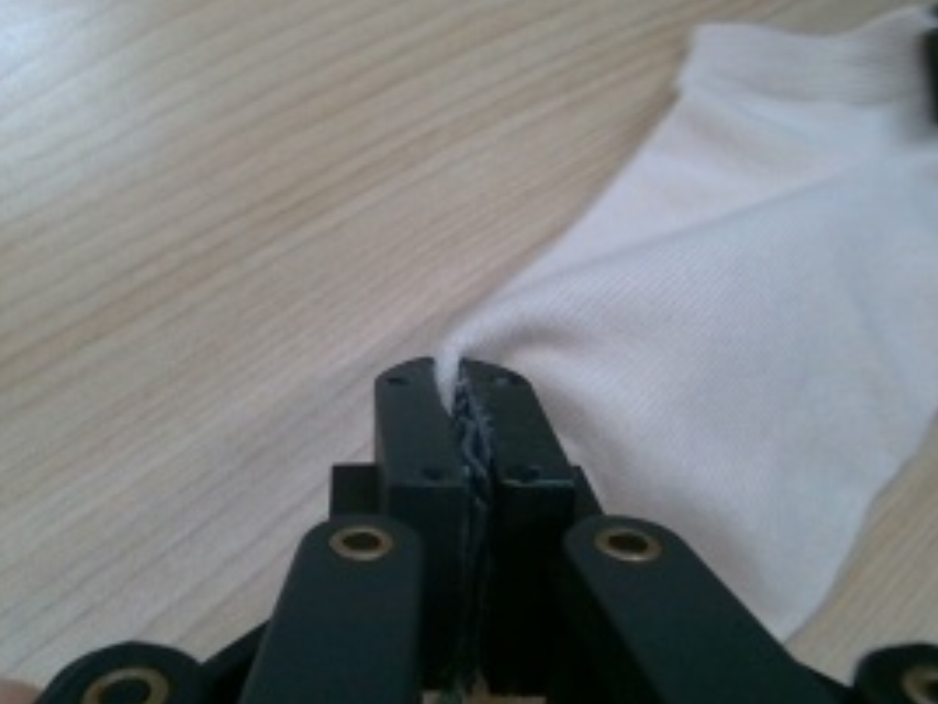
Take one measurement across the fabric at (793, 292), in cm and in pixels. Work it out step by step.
Physical size ≈ 7.3 cm
Endpoints: (634, 162), (937, 411)
Apparent size = √((937 - 634)² + (411 - 162)²) = 392 px
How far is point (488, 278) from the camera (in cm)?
14.0
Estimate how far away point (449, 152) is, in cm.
15.5
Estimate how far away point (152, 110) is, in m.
0.150
